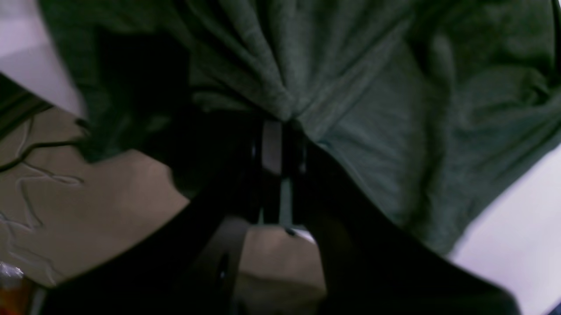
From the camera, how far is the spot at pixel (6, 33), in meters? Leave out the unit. 0.112
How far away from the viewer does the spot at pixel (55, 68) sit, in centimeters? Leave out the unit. 11.4
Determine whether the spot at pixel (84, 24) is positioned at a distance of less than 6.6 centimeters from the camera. No
